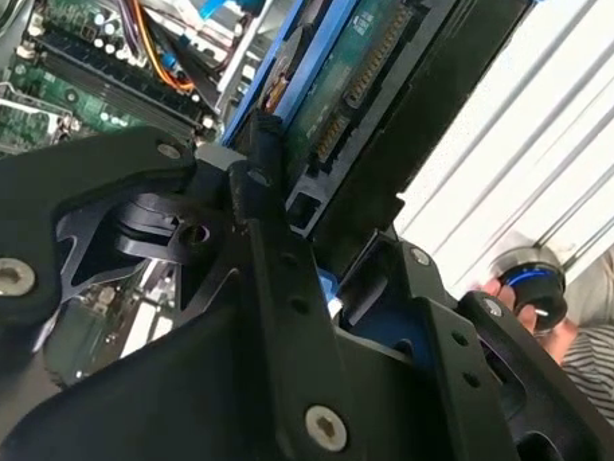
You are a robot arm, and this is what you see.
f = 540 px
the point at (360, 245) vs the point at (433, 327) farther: The point at (360, 245).
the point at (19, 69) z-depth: 39.6cm.
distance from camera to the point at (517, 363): 11.0cm.
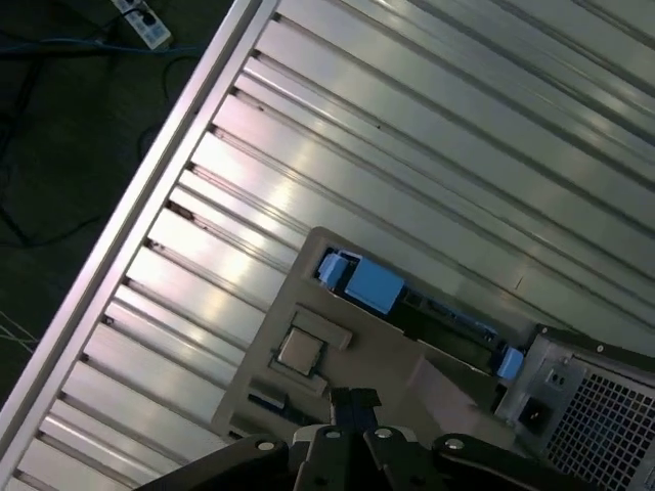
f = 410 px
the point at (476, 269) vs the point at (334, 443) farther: The point at (476, 269).
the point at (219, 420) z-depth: 35.8cm.
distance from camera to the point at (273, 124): 37.4cm.
